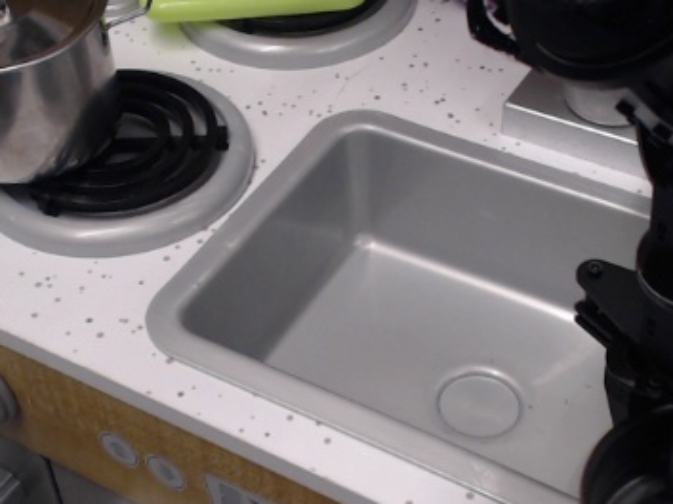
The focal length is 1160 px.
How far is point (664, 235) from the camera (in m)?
0.343
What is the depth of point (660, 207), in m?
0.337
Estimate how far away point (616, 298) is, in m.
0.401
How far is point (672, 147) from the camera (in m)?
0.339
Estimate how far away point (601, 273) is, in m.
0.410
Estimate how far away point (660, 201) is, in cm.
33.6
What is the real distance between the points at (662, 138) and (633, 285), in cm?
8.3
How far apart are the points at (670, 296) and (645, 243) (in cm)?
2.2
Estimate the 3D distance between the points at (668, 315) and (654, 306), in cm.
0.6
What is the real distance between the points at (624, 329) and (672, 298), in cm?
5.5
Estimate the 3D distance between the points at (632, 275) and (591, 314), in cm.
2.3
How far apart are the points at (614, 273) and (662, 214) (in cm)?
7.2
